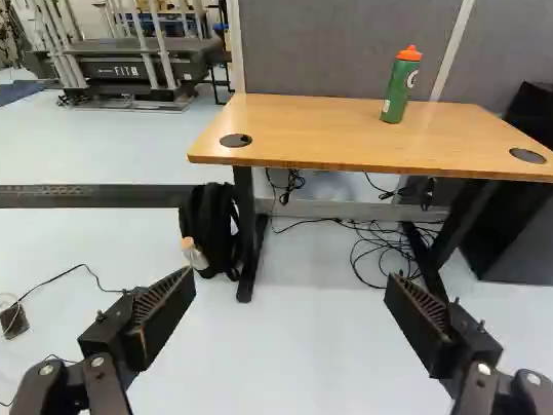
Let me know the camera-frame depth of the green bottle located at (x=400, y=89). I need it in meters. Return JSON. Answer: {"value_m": 0.75}
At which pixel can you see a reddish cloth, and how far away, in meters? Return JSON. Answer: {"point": null, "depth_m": null}
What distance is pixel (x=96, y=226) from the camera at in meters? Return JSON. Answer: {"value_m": 1.44}
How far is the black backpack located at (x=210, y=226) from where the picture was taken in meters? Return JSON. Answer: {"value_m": 0.98}
